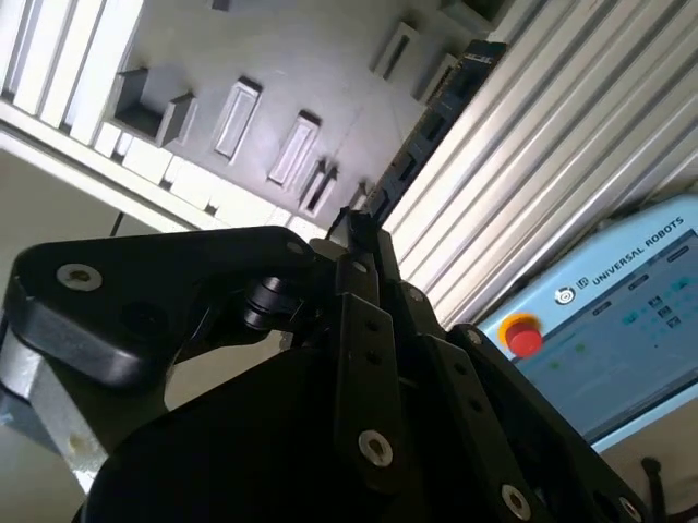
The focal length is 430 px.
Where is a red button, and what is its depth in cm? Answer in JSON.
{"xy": [525, 340], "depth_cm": 36.2}
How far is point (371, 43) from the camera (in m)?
0.29
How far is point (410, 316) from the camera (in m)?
0.11
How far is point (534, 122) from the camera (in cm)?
32.7
